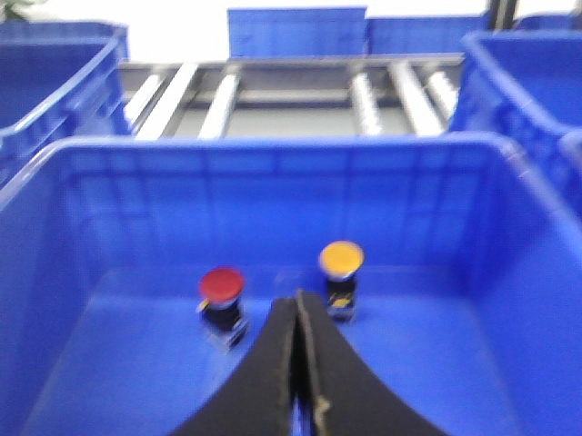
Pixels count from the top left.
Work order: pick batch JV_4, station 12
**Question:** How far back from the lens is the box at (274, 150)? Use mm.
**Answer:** 402 millimeters

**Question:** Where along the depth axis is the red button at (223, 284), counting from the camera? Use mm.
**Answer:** 379 millimeters

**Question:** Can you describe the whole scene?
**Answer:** A dark gripper reaches into an open blue bin holding two small round-topped objects, one with a red top and one with a yellow-orange top, both with dark bodies. Behind the bin are light-coloured rollers or bars in a metal frame, and more blue bins stand around it.

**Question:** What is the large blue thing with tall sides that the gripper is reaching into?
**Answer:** An open blue bin

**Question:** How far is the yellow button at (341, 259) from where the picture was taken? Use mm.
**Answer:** 397 millimeters

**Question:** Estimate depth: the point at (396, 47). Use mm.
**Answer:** 1447 millimeters

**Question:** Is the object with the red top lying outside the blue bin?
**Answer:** No, it's inside the bin.

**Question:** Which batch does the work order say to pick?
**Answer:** JV_4

